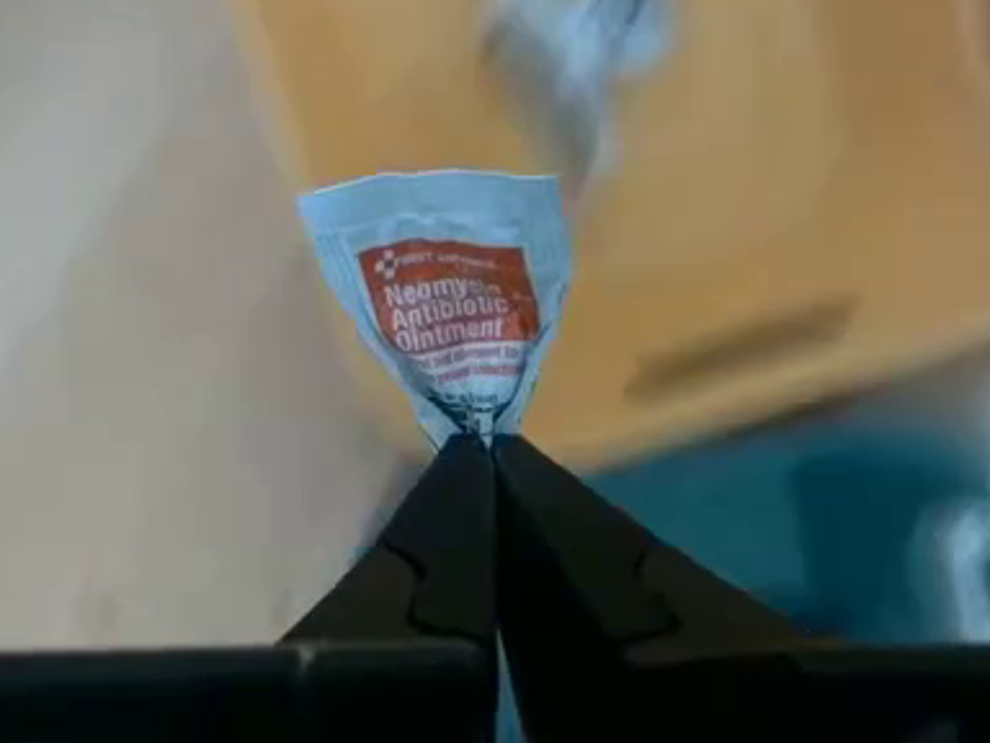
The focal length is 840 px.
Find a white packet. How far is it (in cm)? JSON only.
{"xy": [449, 308], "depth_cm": 10.5}
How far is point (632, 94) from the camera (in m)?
0.213
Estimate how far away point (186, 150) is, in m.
0.220
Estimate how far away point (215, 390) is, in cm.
23.3
